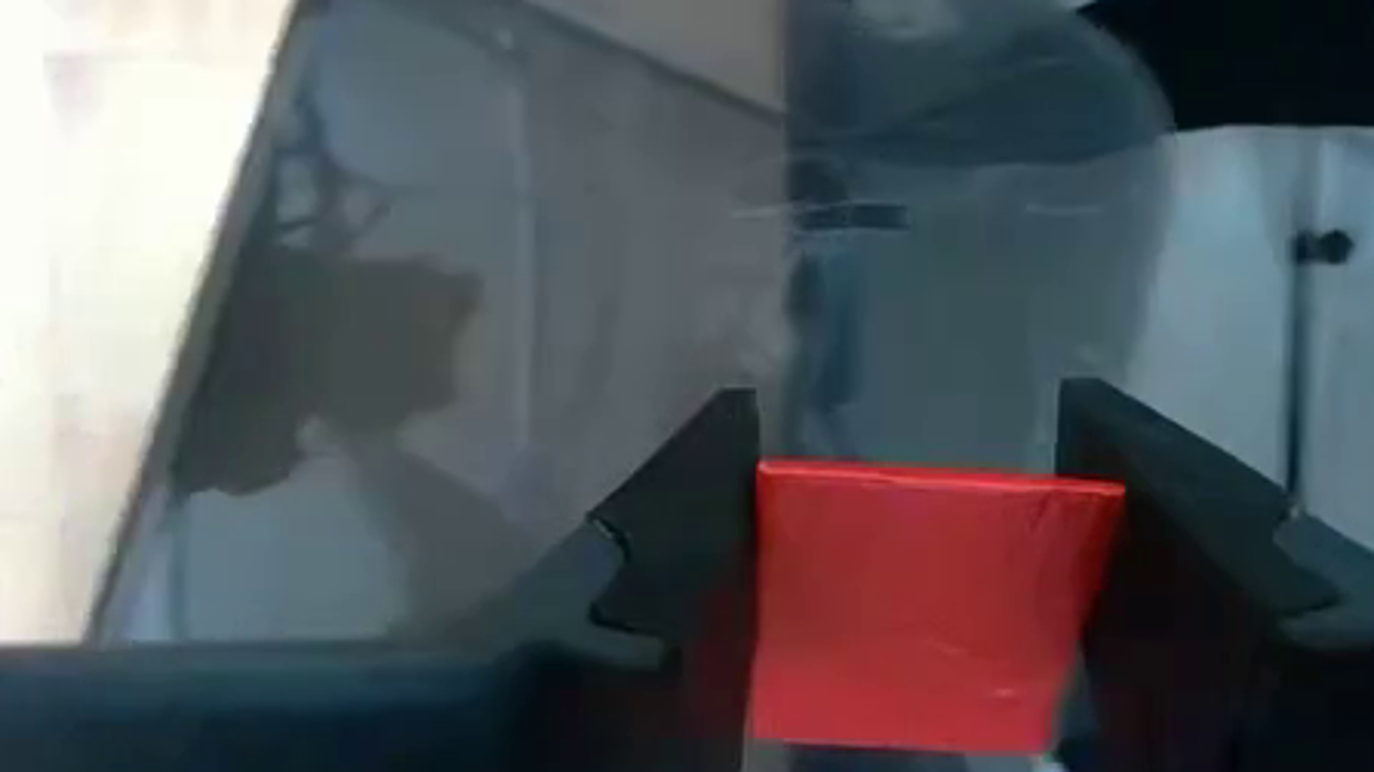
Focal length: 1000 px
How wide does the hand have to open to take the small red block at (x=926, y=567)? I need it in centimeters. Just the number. 2.8
